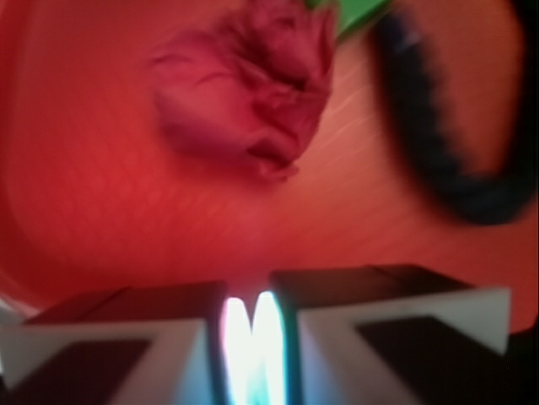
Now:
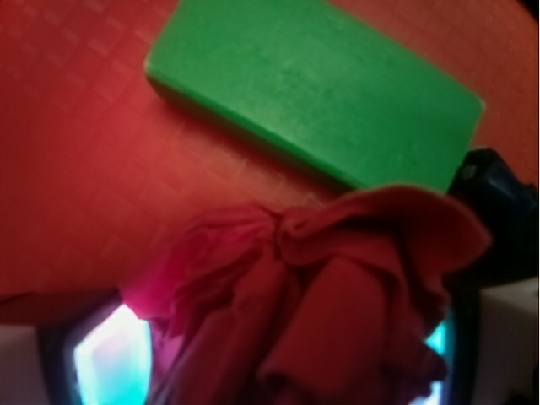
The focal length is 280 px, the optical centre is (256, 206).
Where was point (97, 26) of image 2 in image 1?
out of view
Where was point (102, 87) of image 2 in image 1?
out of view
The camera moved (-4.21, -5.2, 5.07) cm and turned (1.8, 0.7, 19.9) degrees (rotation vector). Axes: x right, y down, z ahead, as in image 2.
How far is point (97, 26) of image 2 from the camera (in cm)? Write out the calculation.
In image 1: out of view, so can't triangulate
Estimated depth ≈ 6.2 cm
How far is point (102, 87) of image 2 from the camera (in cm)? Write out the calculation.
In image 1: out of view, so can't triangulate
Estimated depth ≈ 6.2 cm
